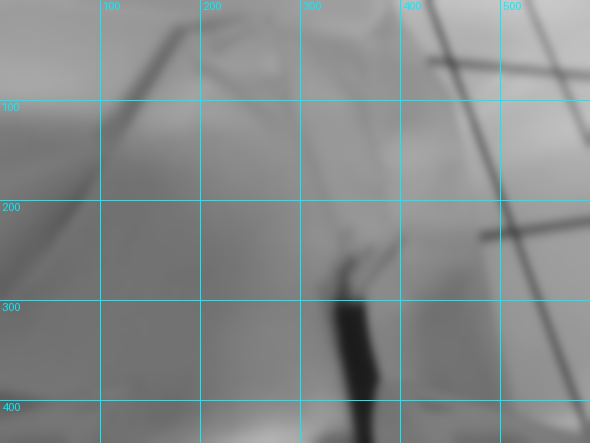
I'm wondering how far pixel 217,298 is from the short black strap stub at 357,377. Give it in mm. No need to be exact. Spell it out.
fifty-three millimetres
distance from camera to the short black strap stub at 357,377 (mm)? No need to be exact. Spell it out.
one hundred fifty-eight millimetres
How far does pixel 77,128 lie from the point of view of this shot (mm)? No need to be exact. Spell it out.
one hundred forty-three millimetres
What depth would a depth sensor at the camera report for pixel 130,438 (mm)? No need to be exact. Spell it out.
eighty-two millimetres
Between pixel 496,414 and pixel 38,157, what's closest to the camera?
pixel 496,414
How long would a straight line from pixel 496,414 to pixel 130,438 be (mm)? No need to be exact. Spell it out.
sixty-one millimetres
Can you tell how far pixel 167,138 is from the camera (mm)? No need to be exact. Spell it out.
one hundred fifty-three millimetres
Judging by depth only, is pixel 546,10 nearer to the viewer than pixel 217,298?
nope
